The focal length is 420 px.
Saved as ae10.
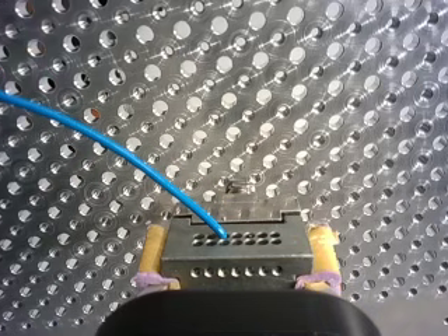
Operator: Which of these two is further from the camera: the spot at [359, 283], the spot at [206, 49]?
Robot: the spot at [359, 283]
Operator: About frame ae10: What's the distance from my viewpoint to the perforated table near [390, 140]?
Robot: 27.2 cm
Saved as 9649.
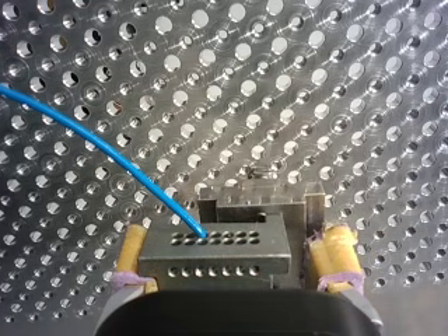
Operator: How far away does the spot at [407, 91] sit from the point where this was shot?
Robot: 25.9 cm
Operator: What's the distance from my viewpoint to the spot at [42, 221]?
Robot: 31.0 cm
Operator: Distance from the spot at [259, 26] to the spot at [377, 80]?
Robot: 7.9 cm
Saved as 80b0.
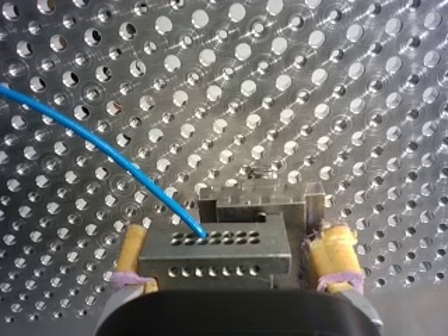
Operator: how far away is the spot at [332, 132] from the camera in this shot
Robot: 27.2 cm
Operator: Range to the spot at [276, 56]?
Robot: 25.3 cm
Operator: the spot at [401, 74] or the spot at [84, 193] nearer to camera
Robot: the spot at [401, 74]
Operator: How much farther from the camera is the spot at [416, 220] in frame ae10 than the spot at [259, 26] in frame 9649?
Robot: 4.9 cm
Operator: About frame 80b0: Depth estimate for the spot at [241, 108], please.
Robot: 26.7 cm
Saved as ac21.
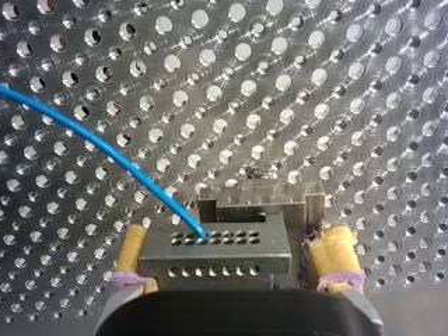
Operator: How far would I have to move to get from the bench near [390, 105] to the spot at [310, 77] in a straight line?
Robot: 5.4 cm
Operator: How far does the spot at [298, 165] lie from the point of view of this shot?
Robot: 28.3 cm
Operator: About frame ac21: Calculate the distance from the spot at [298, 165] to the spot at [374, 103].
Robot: 6.2 cm
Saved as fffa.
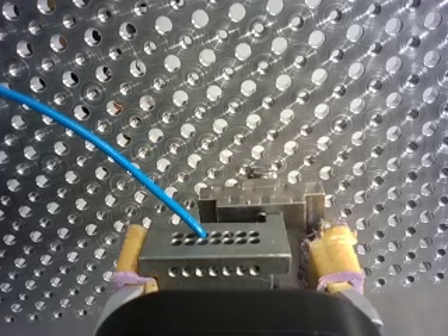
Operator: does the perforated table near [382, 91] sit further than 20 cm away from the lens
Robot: yes
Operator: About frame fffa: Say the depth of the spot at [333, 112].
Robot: 26.6 cm
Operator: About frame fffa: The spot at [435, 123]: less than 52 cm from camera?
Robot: yes
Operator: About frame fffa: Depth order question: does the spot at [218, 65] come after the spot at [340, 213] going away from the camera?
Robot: no
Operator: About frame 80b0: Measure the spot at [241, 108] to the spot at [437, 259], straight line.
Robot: 18.6 cm
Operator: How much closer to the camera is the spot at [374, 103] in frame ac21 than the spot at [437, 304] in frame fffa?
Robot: 6.3 cm
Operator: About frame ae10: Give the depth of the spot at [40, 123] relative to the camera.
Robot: 26.8 cm
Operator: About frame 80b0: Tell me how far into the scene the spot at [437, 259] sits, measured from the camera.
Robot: 30.9 cm
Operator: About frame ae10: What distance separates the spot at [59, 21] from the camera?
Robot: 24.4 cm
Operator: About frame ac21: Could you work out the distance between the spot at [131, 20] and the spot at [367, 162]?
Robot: 17.3 cm
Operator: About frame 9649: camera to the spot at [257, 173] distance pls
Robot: 28.4 cm
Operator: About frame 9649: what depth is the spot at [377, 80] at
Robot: 25.7 cm
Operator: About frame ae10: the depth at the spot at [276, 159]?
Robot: 27.7 cm
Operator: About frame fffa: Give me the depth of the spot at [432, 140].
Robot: 27.2 cm
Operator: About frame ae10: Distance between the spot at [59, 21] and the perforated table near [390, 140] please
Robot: 21.2 cm
